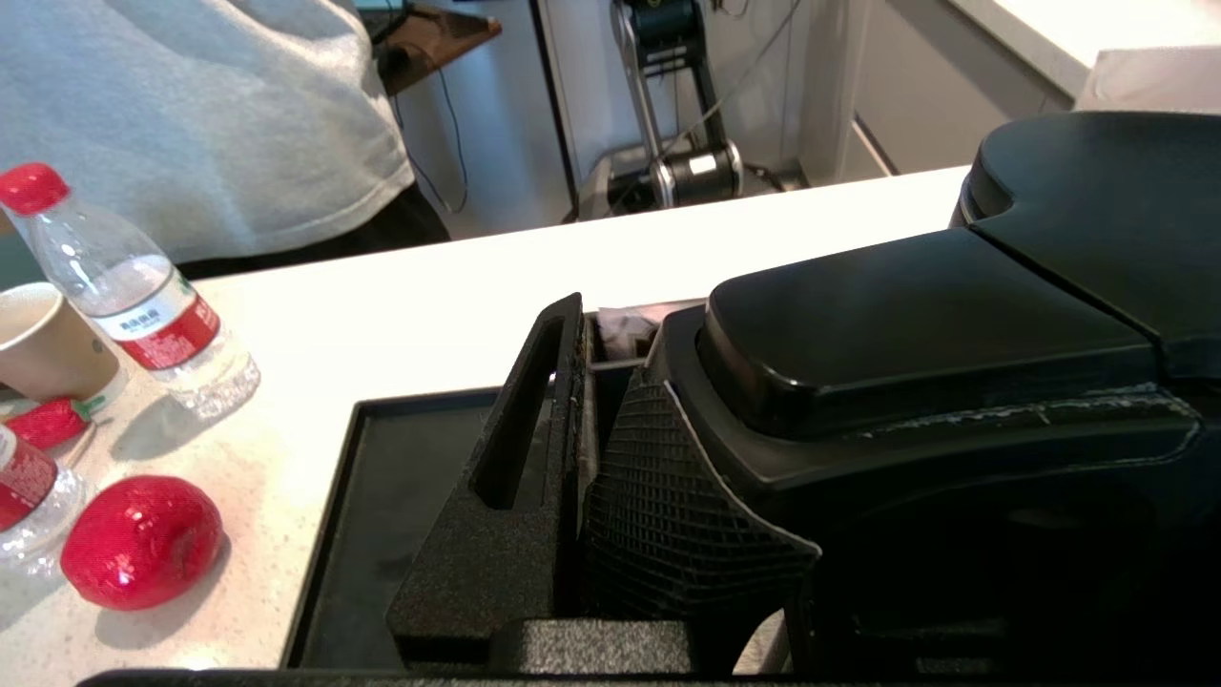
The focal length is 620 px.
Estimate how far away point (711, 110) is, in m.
1.387
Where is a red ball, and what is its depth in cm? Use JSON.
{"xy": [140, 541], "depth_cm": 36.0}
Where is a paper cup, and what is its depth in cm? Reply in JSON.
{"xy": [44, 339], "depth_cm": 47.7}
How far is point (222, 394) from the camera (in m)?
0.501
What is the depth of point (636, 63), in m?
1.362
